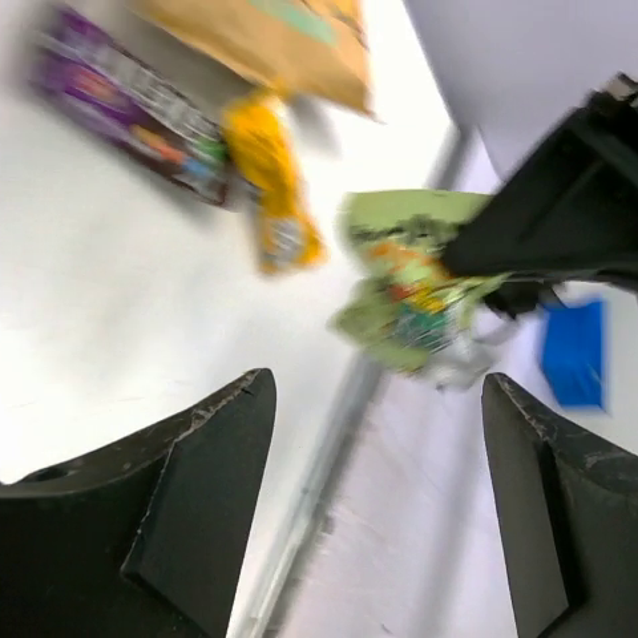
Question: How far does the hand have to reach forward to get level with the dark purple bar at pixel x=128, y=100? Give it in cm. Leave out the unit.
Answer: 18.3

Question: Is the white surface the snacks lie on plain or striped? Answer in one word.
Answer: Plain

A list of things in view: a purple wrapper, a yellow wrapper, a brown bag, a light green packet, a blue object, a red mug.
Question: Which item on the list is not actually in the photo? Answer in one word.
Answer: Mug

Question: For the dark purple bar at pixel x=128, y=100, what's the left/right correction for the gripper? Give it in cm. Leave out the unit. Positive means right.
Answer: -13.8

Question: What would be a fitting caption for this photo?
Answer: A gripper holds a light green snack packet near the edge of a white surface with other snacks on it.

